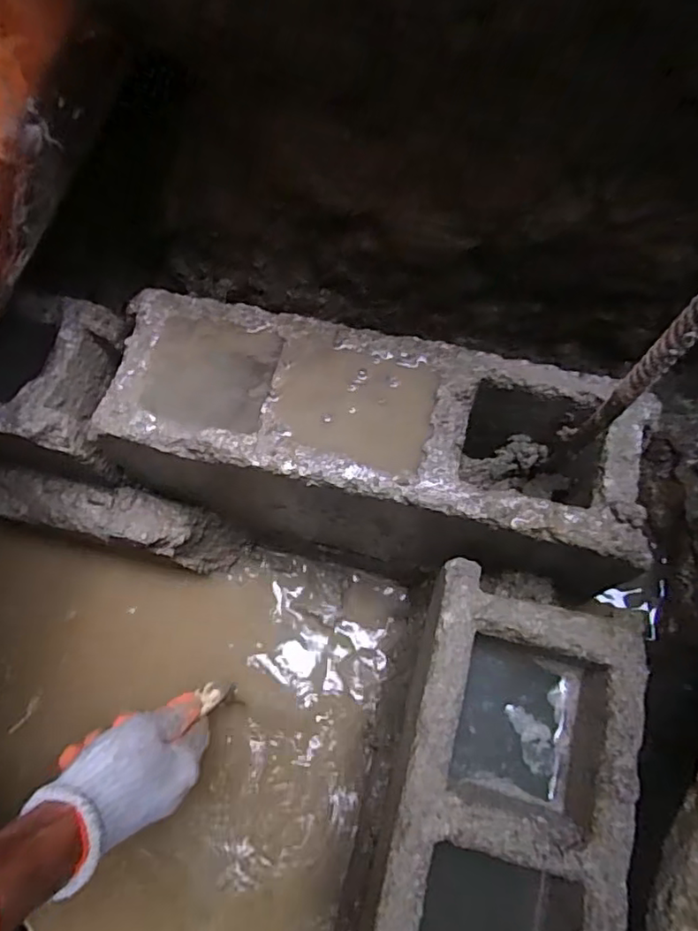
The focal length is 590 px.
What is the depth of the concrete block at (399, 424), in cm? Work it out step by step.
Edges: (91, 413), (644, 521)
True span ≈ 47.0 cm
Span in the image = √((644 − 91)² + (521 − 413)²) = 563 px
Depth = focal length × true span / span in the image = 590 × 47.0 / 563 = 49.3 cm
